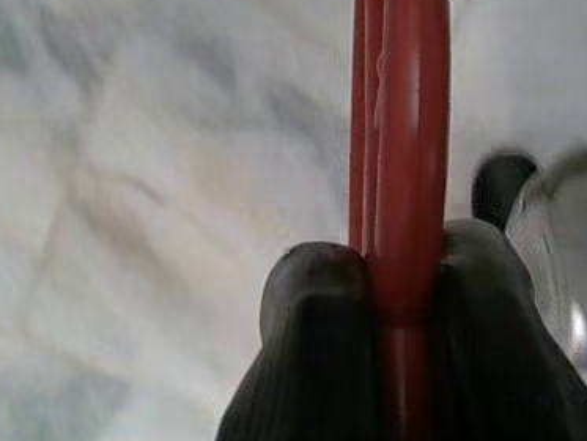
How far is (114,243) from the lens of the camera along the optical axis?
0.679 metres

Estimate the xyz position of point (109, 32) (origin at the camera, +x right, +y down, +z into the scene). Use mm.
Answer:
(-175, -180, 628)

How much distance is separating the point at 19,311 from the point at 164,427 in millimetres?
202

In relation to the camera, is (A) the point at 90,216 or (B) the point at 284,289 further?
(A) the point at 90,216

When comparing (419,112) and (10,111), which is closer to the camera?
(419,112)

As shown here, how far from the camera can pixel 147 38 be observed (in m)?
0.611

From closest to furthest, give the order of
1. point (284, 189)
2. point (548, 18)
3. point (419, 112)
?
1. point (419, 112)
2. point (548, 18)
3. point (284, 189)

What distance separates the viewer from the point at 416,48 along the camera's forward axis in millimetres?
70

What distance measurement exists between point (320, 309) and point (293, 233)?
0.549 metres

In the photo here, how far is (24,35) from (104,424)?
1.365ft

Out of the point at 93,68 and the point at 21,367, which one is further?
the point at 21,367

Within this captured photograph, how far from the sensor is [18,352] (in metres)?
0.726

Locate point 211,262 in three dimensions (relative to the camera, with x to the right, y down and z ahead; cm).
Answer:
(-8.0, 4.1, 64.2)

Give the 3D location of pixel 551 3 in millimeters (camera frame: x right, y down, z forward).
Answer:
(224, -188, 539)

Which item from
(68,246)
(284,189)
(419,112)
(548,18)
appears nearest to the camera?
(419,112)

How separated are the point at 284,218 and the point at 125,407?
28.5 centimetres

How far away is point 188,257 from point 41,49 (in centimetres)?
25.0

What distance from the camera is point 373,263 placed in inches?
2.99

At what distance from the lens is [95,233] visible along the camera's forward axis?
2.229ft

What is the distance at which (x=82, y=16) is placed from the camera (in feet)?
2.072

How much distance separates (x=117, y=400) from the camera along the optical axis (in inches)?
28.00

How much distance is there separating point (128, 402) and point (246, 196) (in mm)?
273

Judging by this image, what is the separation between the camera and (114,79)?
63.4 centimetres
